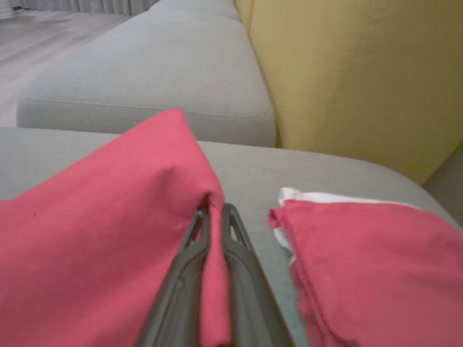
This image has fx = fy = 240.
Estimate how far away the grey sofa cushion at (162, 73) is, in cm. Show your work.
Actual size ≈ 49.5 cm
Opposite edges: (55, 65), (262, 81)
Apparent size = sqrt((262 - 55)^2 + (81 - 65)^2) = 208 px
Distance = focal length * actual size / apparent size = 240 * 49.5 / 208 = 57.1 cm
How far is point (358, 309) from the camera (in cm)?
13.4
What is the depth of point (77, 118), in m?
0.458
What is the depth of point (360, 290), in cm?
14.2
